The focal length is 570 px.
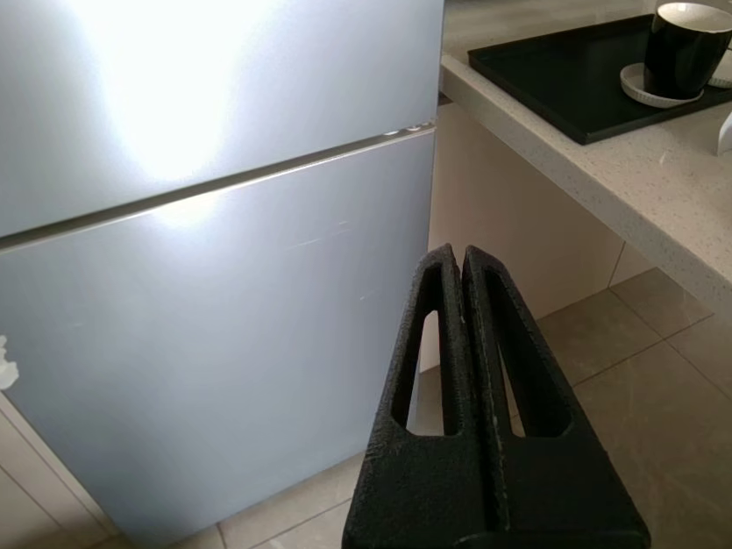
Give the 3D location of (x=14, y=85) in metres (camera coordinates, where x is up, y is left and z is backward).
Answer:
(0.165, 0.306, -0.521)

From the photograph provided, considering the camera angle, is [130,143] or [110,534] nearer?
[130,143]

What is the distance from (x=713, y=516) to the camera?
3.730 ft

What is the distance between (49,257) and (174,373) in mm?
258

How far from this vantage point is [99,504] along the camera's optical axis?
3.119ft

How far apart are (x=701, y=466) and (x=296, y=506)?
90.6cm

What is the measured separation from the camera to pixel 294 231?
0.769 meters

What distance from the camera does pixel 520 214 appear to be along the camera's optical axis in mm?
1106

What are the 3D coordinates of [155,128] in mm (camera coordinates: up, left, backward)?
(149, 213, -600)

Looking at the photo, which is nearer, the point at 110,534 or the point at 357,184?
the point at 357,184

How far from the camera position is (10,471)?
3.055ft

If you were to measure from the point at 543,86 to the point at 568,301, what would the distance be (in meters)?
0.817

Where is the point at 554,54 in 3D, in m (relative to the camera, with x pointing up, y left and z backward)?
(0.307, -0.264, -0.773)

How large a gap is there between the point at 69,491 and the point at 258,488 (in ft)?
1.074

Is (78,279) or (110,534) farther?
(110,534)

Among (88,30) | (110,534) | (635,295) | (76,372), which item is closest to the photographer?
(88,30)

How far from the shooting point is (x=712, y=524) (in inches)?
44.31

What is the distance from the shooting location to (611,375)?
1394mm

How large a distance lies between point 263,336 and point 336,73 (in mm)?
406

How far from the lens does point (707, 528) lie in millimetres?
1121

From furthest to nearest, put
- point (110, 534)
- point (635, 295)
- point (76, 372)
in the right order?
1. point (635, 295)
2. point (110, 534)
3. point (76, 372)

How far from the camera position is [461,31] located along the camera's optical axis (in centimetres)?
82.6

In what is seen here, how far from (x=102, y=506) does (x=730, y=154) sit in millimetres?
1044
